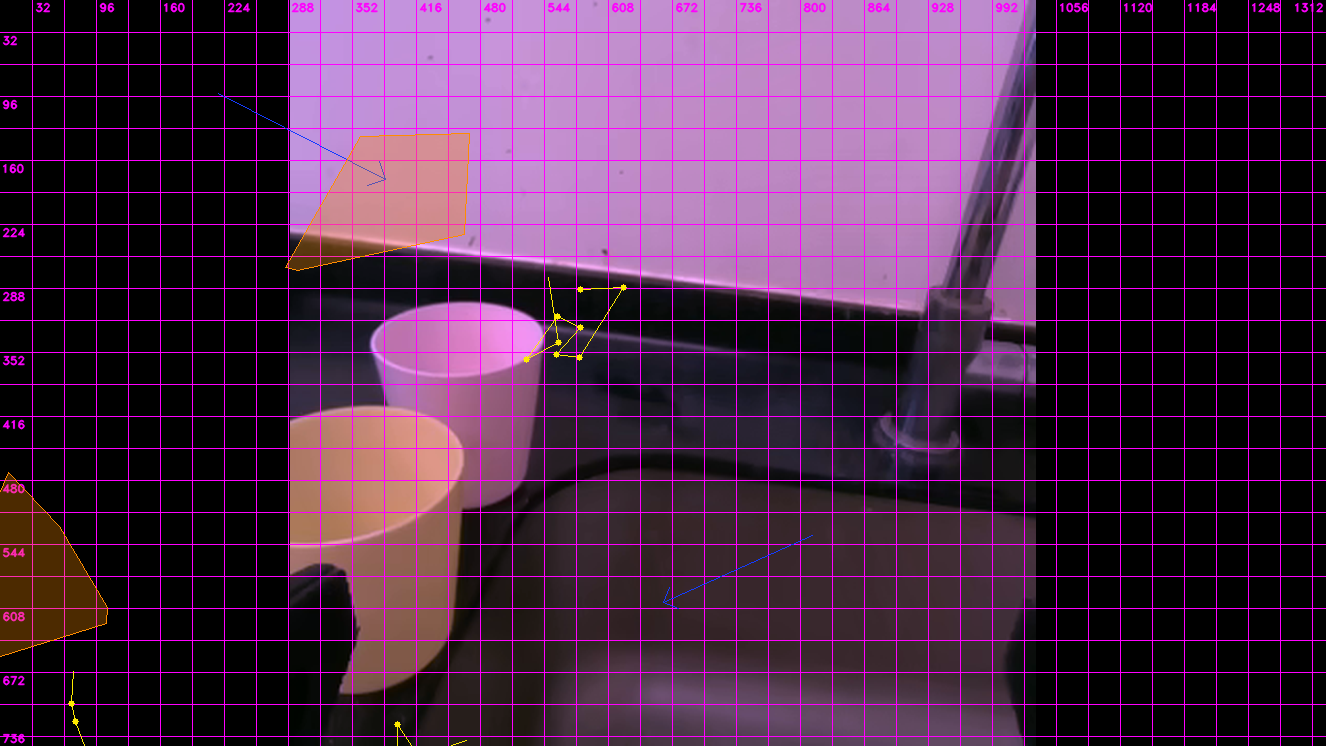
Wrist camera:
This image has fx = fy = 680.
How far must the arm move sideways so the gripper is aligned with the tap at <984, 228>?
Right by 0.157 m.
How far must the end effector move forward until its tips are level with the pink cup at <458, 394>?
0.183 m.
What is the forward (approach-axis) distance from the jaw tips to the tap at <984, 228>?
0.290 m.
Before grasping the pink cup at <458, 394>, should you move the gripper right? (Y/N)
N.
